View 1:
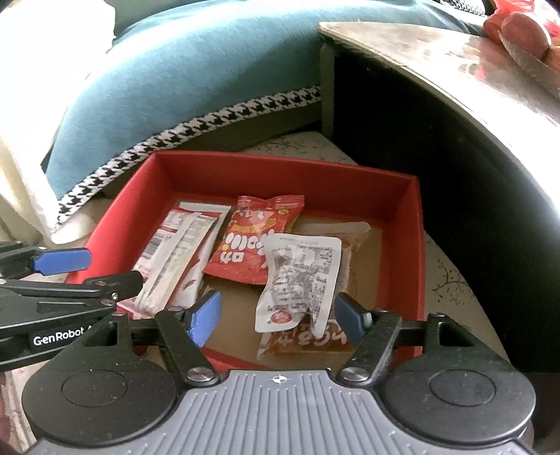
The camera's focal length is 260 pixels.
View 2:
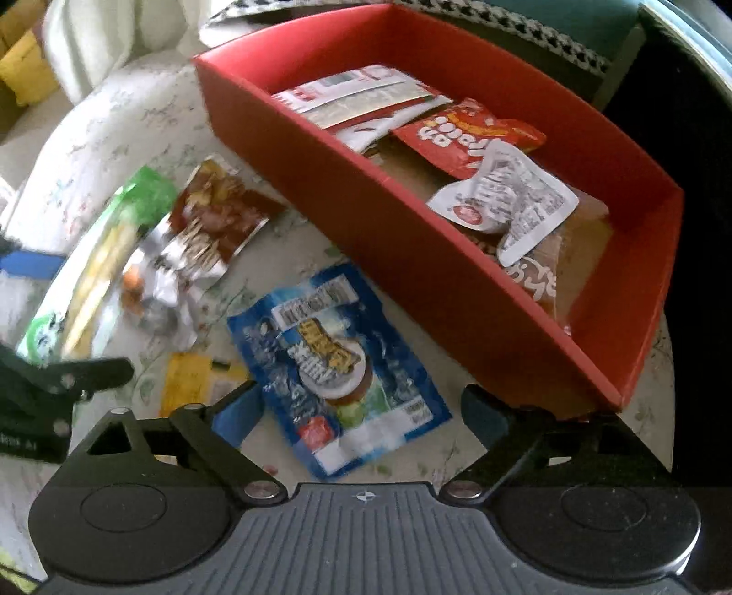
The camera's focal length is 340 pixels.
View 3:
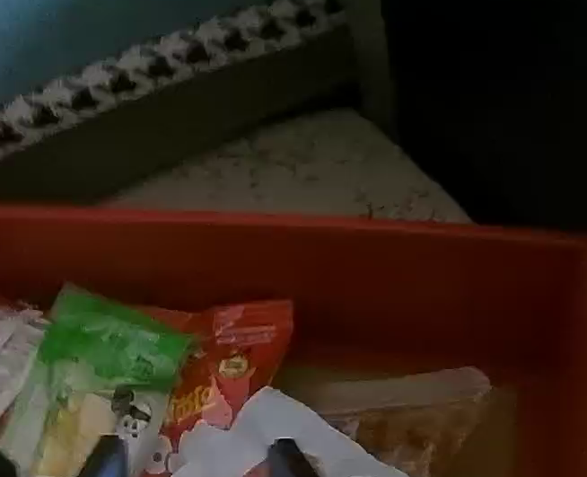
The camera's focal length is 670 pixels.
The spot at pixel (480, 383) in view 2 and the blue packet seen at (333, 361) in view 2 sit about 7.8cm from each other.
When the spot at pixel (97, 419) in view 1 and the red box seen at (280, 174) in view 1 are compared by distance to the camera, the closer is the spot at pixel (97, 419) in view 1.
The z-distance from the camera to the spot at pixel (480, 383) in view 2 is 17.0cm.
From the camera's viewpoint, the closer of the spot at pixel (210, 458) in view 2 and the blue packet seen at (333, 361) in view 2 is the spot at pixel (210, 458) in view 2.
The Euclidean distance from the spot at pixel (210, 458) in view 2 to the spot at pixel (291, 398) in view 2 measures 8.7cm.
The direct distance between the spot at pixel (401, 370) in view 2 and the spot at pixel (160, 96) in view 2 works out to 31.4cm.
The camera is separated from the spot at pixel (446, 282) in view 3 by 19.3cm.
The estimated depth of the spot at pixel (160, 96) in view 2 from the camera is 22.9cm.
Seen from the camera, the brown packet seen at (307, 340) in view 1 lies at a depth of 18.4cm.
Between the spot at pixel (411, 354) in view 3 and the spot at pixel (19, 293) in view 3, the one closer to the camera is the spot at pixel (411, 354) in view 3.
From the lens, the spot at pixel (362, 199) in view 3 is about 30.8cm away.
